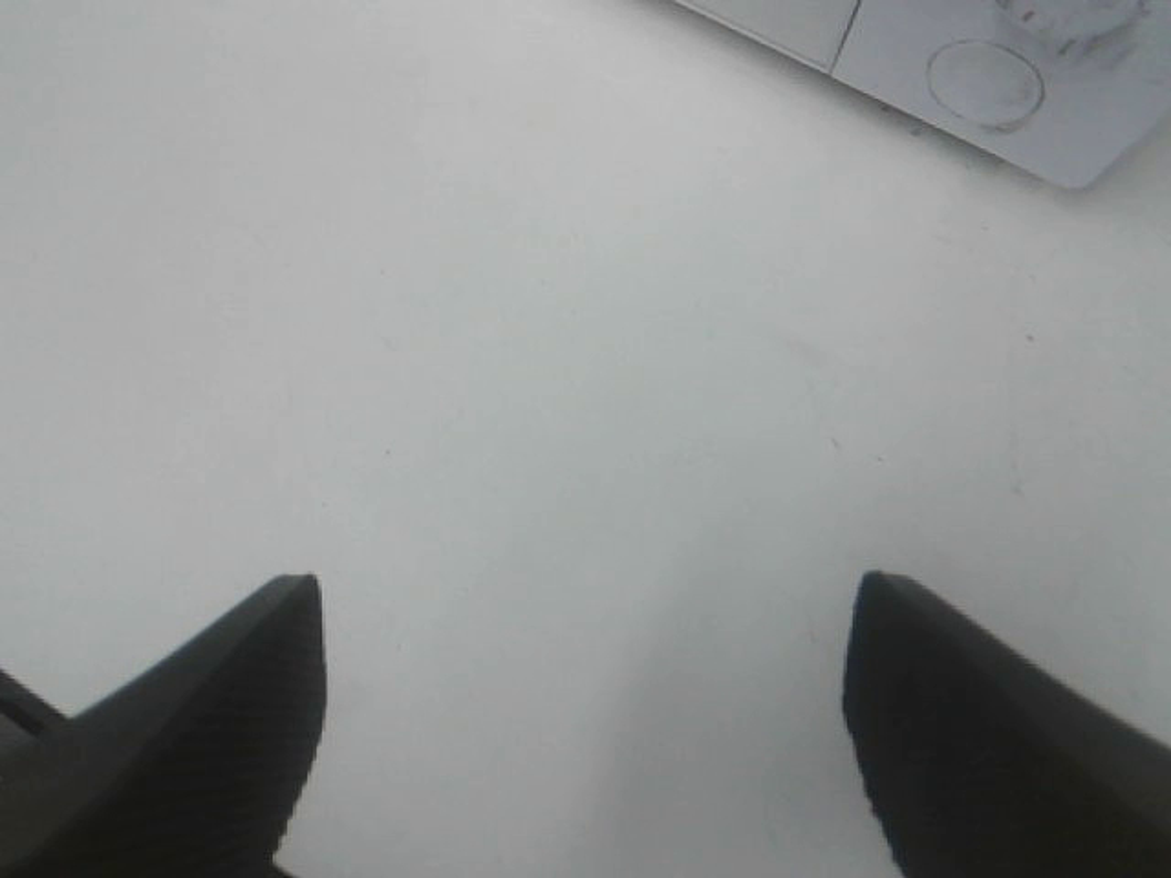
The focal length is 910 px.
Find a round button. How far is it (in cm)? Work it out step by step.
Position in the image: (985, 81)
Opposite edges: (931, 58), (1034, 109)
Span in pixels = sqrt((1034 - 931)**2 + (109 - 58)**2) = 115 px
True span ~ 3.6 cm
Depth = focal length * true span / span in pixels = 910 * 3.6 / 115 = 28.5 cm
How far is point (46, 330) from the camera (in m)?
0.327
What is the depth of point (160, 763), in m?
0.077
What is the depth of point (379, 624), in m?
0.298
